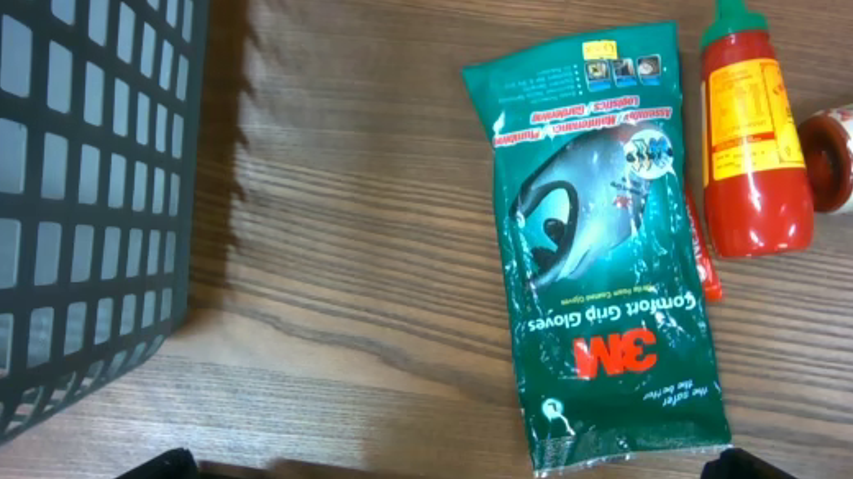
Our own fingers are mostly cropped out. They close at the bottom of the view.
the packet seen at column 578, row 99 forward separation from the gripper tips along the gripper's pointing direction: 11.3 in
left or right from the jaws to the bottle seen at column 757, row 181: right
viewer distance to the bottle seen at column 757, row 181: 12.6 in
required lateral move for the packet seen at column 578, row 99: right
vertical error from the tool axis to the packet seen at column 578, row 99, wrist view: 1.3 in up
